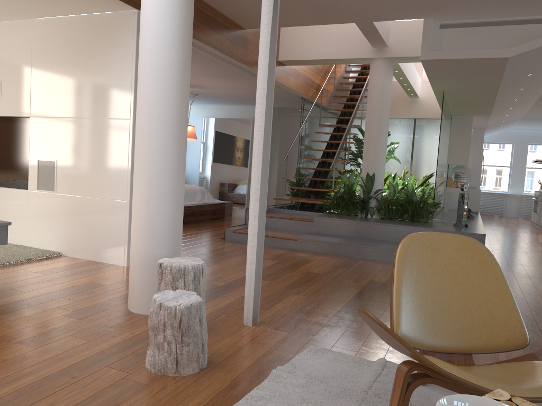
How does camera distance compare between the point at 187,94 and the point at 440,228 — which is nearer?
the point at 187,94

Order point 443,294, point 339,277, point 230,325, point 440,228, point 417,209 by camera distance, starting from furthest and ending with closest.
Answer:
point 417,209, point 440,228, point 339,277, point 230,325, point 443,294

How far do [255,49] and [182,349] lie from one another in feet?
16.1

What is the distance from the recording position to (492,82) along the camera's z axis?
6075mm

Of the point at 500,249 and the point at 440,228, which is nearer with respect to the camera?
the point at 440,228

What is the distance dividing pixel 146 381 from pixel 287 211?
503cm

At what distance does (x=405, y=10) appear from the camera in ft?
16.1

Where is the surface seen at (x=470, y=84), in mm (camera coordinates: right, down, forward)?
(2674, -1595, 6299)

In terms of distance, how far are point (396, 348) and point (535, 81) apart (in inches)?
250

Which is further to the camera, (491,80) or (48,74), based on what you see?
(491,80)

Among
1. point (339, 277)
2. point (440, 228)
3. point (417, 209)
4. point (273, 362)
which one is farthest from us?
point (417, 209)

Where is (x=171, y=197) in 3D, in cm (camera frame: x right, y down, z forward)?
(-62, -3, 296)

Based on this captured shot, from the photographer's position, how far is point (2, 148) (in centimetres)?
488

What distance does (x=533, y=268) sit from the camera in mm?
5518

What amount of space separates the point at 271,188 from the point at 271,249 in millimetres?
5425

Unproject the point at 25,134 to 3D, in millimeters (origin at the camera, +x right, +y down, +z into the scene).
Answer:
(-2476, -692, 4738)

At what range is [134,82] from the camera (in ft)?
13.5

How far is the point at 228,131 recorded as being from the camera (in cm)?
1089

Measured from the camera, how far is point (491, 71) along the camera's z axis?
5.47m

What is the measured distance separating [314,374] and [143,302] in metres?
1.26

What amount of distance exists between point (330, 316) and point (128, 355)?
1386 mm

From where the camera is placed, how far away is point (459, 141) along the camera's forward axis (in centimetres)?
951

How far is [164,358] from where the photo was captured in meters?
2.14
